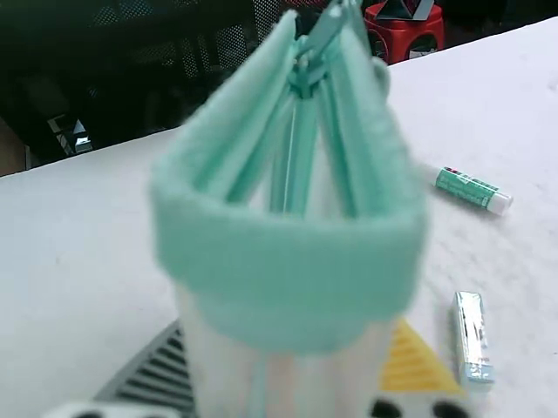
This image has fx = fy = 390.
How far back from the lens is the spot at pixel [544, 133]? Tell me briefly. About 0.378 m from the camera.
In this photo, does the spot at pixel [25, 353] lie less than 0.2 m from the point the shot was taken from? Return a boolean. False
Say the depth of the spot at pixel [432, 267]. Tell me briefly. 0.287 m, roughly.
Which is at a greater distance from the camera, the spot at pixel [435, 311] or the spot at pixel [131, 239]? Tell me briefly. The spot at pixel [131, 239], I'd say.
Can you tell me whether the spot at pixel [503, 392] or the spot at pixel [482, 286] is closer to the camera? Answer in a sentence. That would be the spot at pixel [503, 392].
